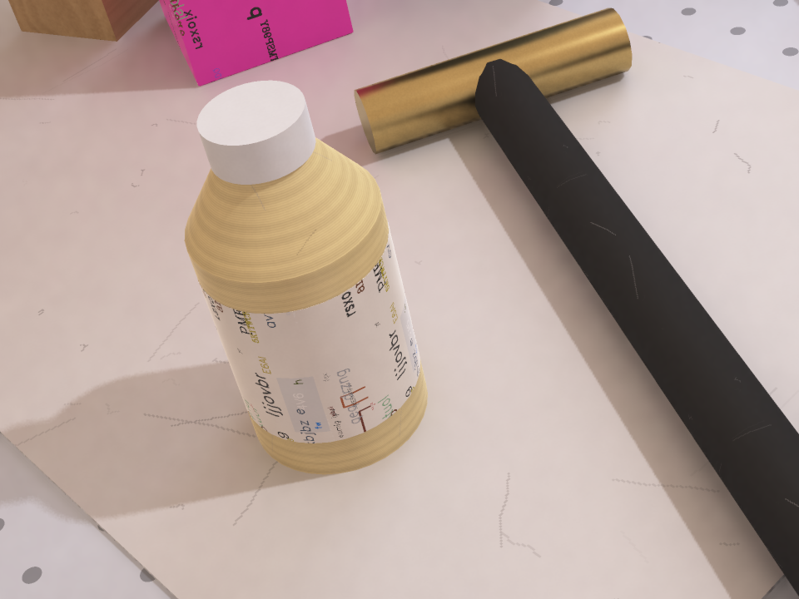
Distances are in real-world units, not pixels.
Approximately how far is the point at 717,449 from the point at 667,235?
0.12m

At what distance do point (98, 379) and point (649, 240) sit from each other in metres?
0.20

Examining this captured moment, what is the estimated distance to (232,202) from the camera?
0.36 m

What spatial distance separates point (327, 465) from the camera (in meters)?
0.41

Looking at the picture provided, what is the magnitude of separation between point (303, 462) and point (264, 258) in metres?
0.08

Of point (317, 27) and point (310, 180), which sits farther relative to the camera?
point (317, 27)

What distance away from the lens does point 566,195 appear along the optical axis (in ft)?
1.49

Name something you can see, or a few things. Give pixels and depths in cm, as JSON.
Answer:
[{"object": "bottle", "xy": [303, 285], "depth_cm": 35.8}]

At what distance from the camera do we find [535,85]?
0.51 meters

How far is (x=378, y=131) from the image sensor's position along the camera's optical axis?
516 mm

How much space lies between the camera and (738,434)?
1.189 ft

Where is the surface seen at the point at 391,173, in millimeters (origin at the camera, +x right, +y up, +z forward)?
(-3, 50, 521)

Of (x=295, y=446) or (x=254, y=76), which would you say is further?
(x=254, y=76)

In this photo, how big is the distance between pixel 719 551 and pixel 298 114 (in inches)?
6.57

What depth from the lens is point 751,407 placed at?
14.45 inches

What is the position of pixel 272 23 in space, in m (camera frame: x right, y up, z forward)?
(-0.057, 0.124, 0.588)

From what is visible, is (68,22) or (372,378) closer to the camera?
(372,378)

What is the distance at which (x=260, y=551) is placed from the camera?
39.3 centimetres
